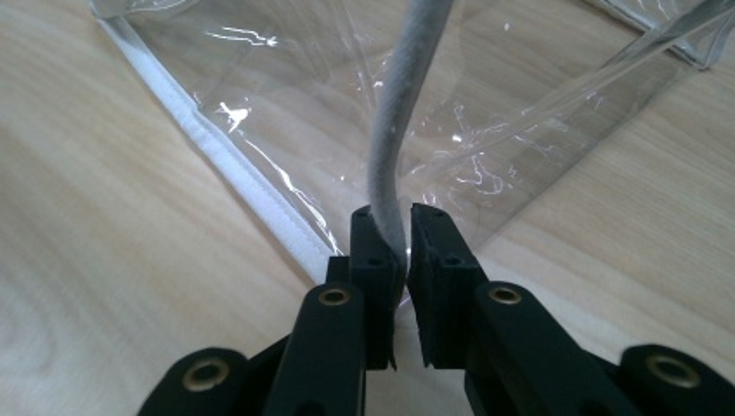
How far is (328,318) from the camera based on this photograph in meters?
0.062

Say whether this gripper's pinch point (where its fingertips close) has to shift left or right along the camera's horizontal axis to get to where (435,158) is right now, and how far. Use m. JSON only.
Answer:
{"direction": "right", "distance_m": 0.020}

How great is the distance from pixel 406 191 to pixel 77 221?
0.375 feet

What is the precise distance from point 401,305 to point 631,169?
0.133m

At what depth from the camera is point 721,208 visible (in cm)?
15.8

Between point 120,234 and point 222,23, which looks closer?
point 120,234

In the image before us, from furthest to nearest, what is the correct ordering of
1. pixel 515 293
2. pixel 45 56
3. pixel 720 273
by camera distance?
pixel 45 56
pixel 720 273
pixel 515 293

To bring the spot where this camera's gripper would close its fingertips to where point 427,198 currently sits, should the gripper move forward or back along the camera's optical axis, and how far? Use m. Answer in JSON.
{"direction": "forward", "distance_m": 0.025}

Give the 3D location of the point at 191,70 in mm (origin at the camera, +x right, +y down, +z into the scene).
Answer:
(-81, -63, 173)

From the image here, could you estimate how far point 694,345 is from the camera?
125mm

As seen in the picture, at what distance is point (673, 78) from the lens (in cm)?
20.5

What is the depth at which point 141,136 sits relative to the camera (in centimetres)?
14.9

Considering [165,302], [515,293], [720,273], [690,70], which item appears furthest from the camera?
[690,70]

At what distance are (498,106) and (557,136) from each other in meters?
0.030

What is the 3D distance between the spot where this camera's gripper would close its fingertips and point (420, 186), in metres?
0.035

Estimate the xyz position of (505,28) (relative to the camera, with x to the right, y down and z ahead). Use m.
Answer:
(0.079, -0.102, 0.214)

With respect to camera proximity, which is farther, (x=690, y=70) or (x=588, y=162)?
(x=690, y=70)

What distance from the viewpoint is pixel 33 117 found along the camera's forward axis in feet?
0.488

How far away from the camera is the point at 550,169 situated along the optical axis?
15.9cm

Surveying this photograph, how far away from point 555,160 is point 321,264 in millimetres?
115

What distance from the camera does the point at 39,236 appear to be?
4.85 inches

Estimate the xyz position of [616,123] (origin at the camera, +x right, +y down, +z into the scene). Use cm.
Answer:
(12.0, -4.0, 18.0)

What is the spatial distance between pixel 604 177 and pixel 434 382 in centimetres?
11.5

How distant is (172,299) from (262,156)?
2.33 inches

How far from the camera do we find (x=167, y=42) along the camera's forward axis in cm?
18.2

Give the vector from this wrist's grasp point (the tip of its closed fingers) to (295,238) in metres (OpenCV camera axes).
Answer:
(-0.031, 0.003, 0.003)
